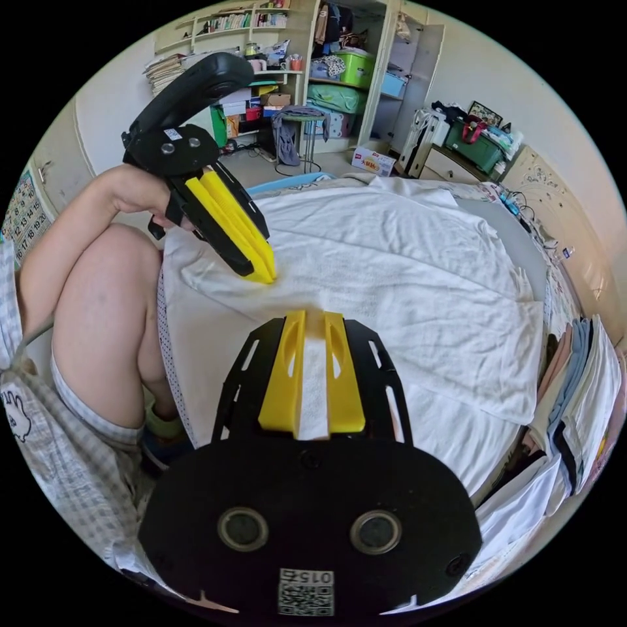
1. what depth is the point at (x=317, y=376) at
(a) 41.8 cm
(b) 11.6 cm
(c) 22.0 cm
c
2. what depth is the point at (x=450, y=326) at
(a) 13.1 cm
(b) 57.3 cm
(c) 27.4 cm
c
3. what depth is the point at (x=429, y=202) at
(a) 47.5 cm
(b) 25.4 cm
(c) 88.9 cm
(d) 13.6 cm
a
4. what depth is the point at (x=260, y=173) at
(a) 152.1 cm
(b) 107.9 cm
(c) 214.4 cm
a
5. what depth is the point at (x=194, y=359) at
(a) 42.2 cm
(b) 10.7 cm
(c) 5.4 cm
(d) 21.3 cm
d
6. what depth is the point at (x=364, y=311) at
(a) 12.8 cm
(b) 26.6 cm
b
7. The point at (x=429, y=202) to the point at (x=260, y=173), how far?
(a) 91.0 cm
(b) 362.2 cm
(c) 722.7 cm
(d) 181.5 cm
d
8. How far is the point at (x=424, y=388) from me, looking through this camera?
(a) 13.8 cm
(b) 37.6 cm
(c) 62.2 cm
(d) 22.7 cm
d
